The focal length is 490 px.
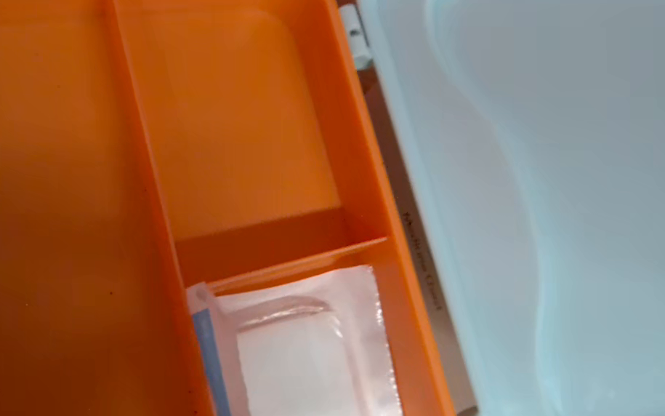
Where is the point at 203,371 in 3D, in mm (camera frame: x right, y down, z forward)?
(-39, 47, 143)

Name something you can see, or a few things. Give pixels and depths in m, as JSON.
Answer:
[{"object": "orange tray", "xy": [14, 241], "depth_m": 0.142}]

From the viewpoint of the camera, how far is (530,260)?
187mm

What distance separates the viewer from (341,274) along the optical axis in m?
0.18

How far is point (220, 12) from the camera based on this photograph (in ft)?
0.62

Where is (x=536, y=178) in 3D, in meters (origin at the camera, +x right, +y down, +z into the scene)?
(0.073, -0.009, 0.192)

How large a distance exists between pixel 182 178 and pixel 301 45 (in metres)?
0.07

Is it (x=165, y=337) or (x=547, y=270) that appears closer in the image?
(x=165, y=337)

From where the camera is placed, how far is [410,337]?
0.17 meters

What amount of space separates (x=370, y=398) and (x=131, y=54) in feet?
0.47

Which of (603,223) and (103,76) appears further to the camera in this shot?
(603,223)

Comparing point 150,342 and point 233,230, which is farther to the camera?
point 233,230

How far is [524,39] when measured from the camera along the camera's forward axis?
19.4cm

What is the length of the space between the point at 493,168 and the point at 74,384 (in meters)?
0.16

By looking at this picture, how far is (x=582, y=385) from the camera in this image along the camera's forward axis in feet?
0.59

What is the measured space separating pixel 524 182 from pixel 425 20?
68 millimetres

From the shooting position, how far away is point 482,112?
0.641 feet

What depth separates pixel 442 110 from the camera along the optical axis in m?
0.19
